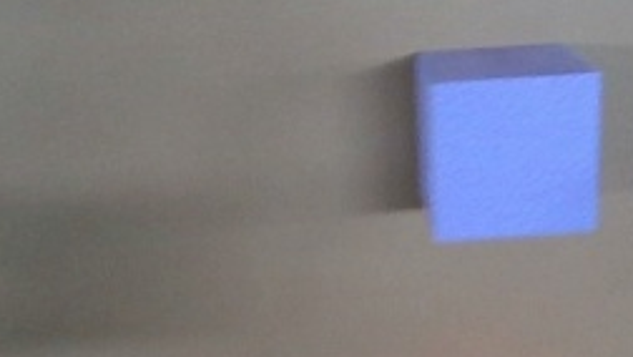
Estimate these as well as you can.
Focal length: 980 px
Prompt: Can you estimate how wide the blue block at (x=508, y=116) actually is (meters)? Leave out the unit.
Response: 0.064

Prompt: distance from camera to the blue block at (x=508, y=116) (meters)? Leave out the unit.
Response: 0.346

